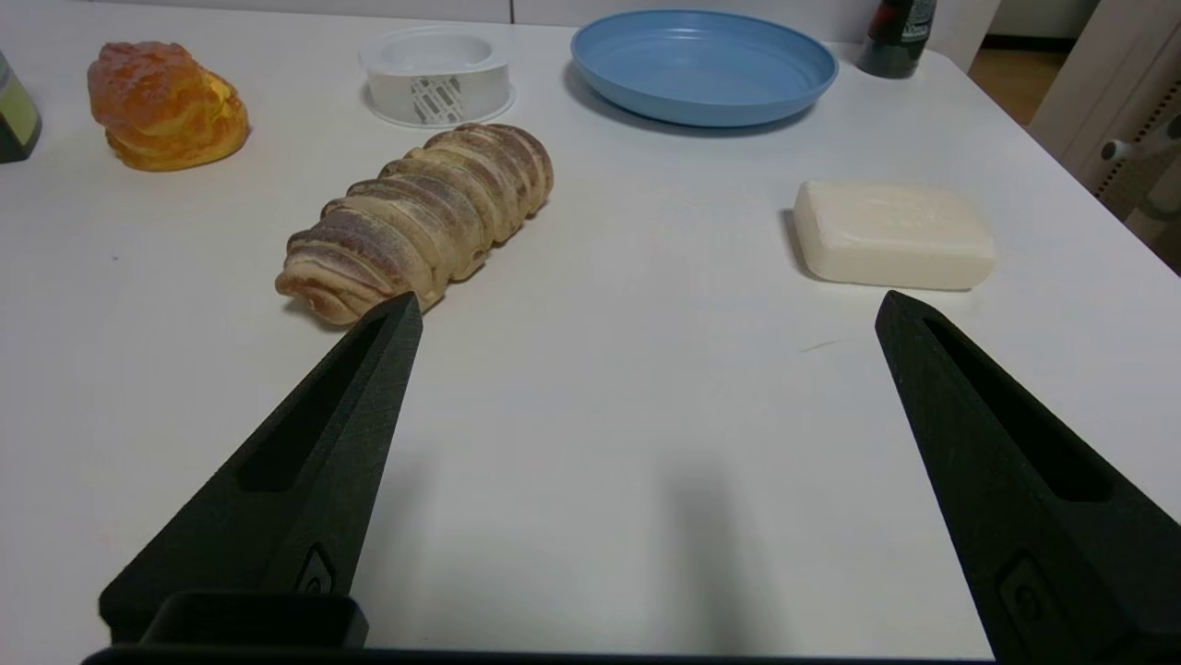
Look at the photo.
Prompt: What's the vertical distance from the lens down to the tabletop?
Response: The camera is at 0.182 m.

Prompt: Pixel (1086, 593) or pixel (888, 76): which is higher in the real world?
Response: It's pixel (1086, 593).

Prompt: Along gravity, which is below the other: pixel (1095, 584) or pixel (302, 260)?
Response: Pixel (302, 260) is lower.

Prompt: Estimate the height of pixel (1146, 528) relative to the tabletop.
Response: It's 0.123 m up.

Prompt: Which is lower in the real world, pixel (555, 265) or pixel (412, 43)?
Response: Pixel (555, 265) is lower.

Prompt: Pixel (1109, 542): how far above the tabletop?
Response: It's 0.123 m up.

